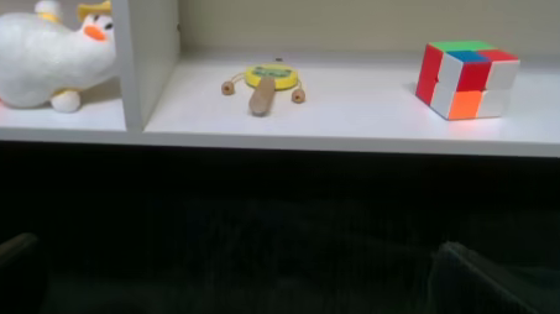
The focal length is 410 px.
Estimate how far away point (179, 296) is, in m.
0.282
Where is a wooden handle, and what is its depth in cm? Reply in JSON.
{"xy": [263, 89], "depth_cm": 34.8}
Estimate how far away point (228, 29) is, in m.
0.465
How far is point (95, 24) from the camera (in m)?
0.311
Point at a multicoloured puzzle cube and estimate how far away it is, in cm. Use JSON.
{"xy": [464, 79], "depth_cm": 30.8}
